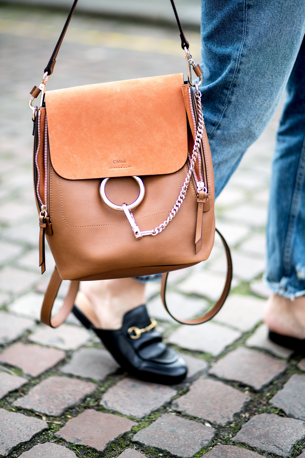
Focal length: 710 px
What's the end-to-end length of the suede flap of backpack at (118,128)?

22 cm

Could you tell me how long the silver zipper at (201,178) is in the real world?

17 cm

